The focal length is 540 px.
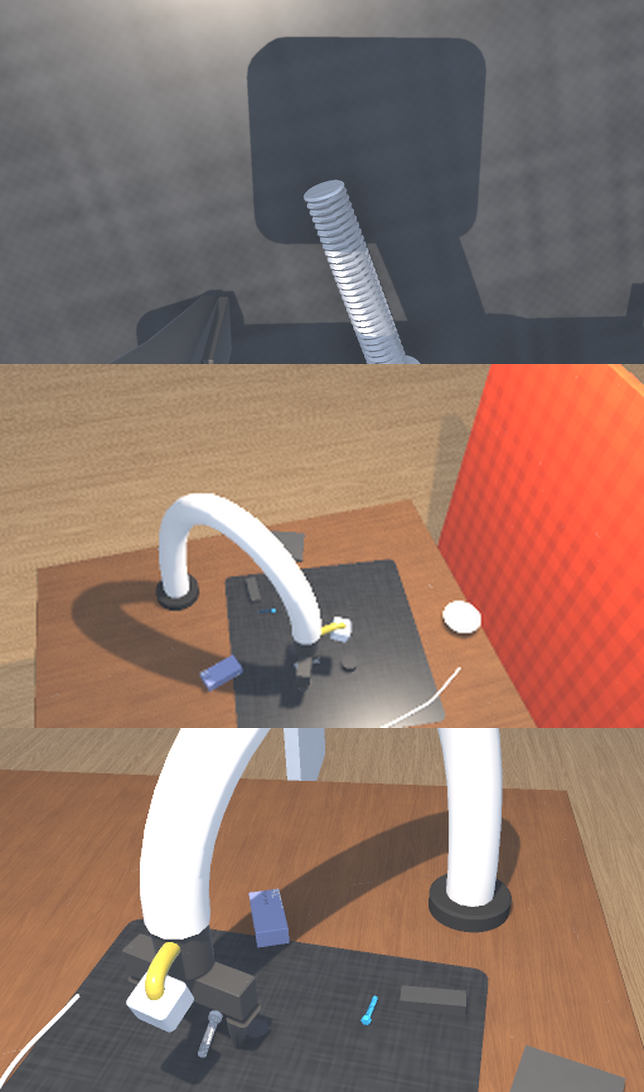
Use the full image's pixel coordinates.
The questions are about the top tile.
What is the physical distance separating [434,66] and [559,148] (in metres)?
0.030

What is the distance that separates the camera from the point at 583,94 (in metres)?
0.101

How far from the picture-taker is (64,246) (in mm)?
104

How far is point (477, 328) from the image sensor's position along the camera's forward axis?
116mm

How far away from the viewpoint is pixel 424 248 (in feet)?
0.357

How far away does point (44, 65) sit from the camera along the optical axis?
9.3cm

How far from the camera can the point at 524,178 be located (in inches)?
4.16

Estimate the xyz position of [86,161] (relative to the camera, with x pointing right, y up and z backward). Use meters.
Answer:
(-0.044, 0.004, -0.099)

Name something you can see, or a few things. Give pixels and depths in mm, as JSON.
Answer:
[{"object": "bolt", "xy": [359, 283], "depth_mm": 99}]

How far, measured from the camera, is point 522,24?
3.80 inches

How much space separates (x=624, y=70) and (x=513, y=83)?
20 millimetres

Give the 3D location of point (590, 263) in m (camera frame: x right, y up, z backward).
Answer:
(0.055, -0.017, -0.112)

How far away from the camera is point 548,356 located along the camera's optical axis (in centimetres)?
11.9

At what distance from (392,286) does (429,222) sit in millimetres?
16
